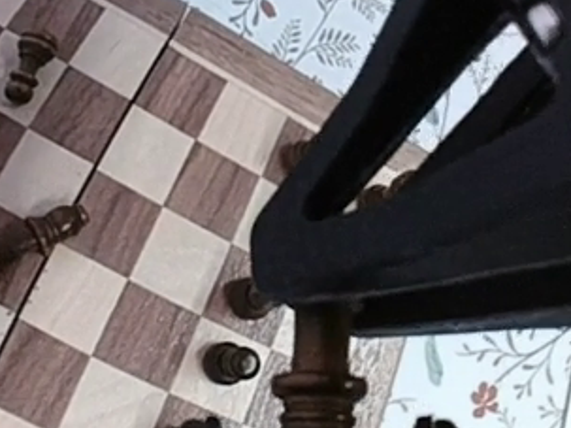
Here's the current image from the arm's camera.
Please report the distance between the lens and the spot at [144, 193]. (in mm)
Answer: approximately 234 mm
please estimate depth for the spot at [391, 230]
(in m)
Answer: approximately 0.083 m
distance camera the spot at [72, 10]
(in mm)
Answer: approximately 239 mm
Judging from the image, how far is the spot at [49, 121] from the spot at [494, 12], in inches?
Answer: approximately 7.0 in
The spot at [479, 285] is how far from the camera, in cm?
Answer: approximately 9.3 cm
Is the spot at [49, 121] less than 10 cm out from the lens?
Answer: no
